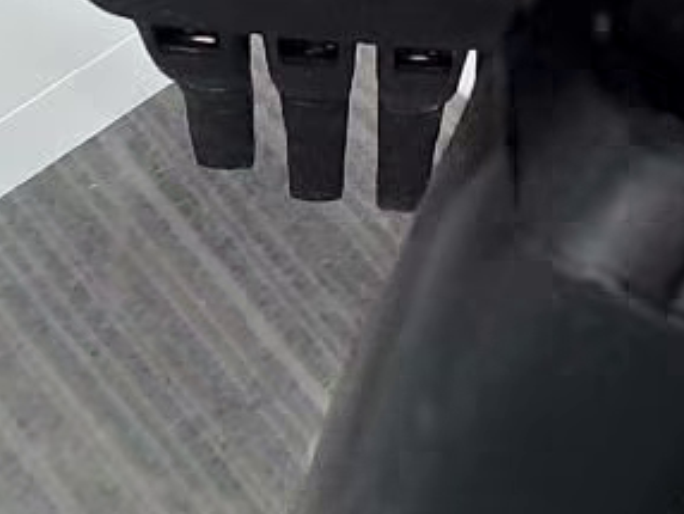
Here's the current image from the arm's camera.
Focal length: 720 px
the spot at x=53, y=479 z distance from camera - 640 millimetres
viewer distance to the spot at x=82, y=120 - 647 millimetres
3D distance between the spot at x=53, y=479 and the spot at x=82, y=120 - 299 millimetres
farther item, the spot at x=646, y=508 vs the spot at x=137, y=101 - The spot at x=137, y=101
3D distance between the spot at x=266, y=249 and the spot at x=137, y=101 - 180 millimetres
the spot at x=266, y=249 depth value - 658 millimetres
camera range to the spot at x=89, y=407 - 648 millimetres
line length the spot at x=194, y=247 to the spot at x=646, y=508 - 624 millimetres
